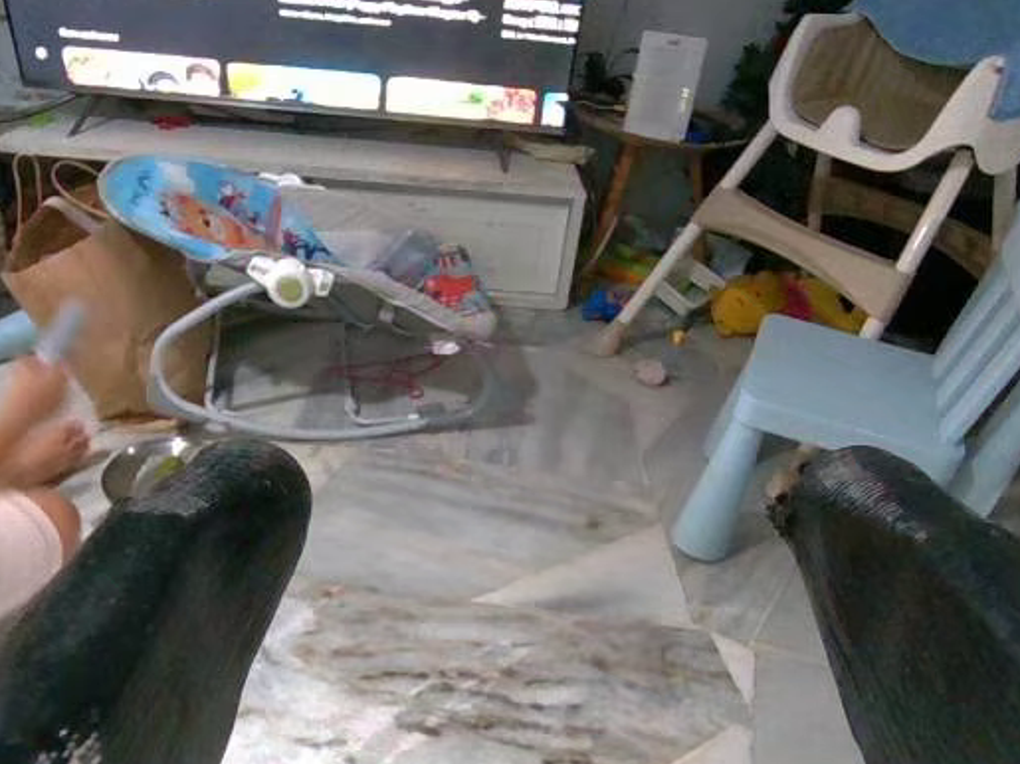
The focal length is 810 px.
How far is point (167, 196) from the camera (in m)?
1.275
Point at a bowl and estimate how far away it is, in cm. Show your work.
Position in the image: (143, 464)
Edge pixels: (105, 492), (185, 436)
Apparent size = sqrt((185 - 105)^2 + (492 - 436)^2) = 98 px
Actual size: about 16.0 cm
Distance from the camera = focal length * actual size / apparent size = 810 * 16.0 / 98 = 132.2 cm
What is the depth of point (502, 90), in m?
1.687
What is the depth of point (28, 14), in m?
1.590
